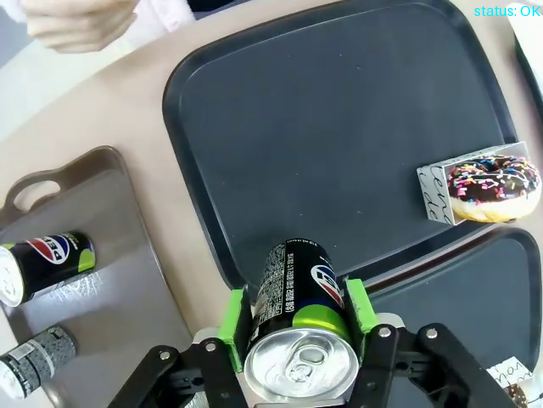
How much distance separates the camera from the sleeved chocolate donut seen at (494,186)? roughly 18.8 centimeters
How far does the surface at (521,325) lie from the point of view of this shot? roughly 27.8 centimeters
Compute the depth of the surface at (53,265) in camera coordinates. roughly 21.9 centimeters
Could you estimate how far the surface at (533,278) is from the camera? roughly 27.3 centimeters
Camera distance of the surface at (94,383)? roughly 31.2 centimeters
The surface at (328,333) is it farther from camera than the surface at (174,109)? no
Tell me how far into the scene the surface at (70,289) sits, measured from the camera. roughly 30.0 centimeters
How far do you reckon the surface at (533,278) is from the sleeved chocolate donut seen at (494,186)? roughly 20.6 centimeters
